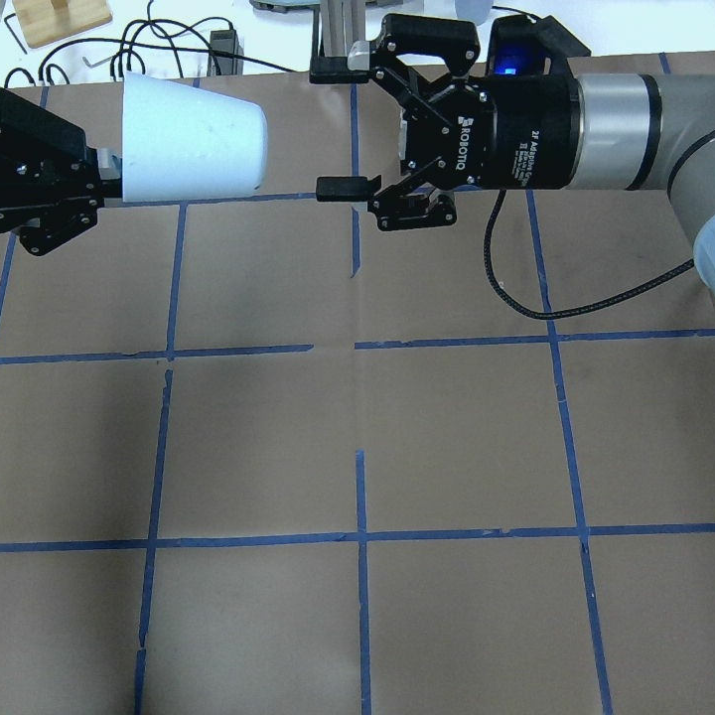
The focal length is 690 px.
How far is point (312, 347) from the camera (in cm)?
89.1
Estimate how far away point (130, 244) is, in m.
0.97
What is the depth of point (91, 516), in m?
0.81
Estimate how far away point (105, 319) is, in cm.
92.2
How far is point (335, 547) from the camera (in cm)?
77.9
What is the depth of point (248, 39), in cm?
122.5
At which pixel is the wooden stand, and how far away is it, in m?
(41, 22), 1.260 m
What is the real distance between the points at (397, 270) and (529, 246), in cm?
18.2
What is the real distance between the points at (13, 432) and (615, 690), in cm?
74.8
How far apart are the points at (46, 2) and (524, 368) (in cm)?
109.9
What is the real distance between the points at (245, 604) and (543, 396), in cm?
42.3
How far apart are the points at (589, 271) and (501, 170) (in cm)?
50.6
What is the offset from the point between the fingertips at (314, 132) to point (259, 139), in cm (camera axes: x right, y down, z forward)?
-3.1, 2.2, -5.4
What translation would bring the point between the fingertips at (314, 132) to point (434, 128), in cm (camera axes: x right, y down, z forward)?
7.9, 0.6, -2.7
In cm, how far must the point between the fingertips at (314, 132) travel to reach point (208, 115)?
8.8
